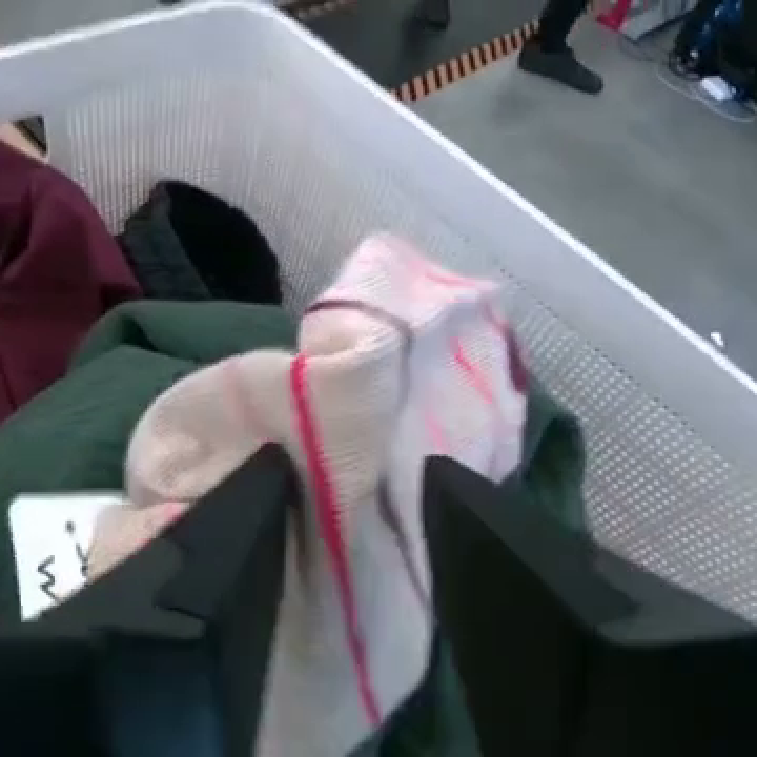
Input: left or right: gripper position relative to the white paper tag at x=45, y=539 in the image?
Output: Right.
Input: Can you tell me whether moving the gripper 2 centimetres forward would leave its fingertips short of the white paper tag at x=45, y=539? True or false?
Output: True.
